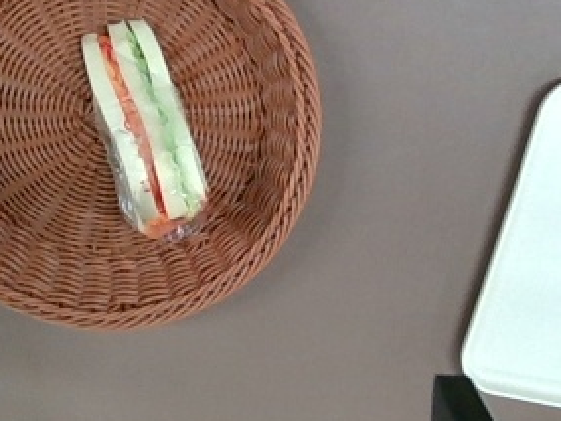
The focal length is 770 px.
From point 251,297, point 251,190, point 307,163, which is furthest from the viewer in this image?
point 251,297

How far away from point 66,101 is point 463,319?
1.156 feet

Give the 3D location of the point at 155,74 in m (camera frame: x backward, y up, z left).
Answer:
(-0.494, 0.089, 0.082)

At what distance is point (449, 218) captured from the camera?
0.60 meters

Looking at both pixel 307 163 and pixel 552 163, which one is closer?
pixel 307 163

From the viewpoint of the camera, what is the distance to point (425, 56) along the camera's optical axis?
56.1 cm

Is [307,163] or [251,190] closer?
[307,163]

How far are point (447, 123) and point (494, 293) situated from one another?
5.66 inches

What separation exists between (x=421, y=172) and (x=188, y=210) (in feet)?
0.67

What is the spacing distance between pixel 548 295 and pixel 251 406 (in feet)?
0.83

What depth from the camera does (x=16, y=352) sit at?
0.61m

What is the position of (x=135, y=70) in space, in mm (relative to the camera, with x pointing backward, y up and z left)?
(-494, 92, 95)

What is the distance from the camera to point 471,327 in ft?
2.05

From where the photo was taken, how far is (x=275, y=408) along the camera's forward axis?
641mm

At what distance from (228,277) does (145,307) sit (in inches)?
2.49

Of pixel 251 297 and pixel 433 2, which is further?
pixel 251 297

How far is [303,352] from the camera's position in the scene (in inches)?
24.69

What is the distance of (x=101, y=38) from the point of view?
0.51 metres

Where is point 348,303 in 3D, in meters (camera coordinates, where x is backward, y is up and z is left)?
(-0.617, -0.072, -0.054)

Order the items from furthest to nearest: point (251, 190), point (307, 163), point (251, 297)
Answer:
point (251, 297) → point (251, 190) → point (307, 163)

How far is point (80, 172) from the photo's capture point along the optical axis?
1.834 feet

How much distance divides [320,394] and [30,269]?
25.2 centimetres

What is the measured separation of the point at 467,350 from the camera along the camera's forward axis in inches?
24.81
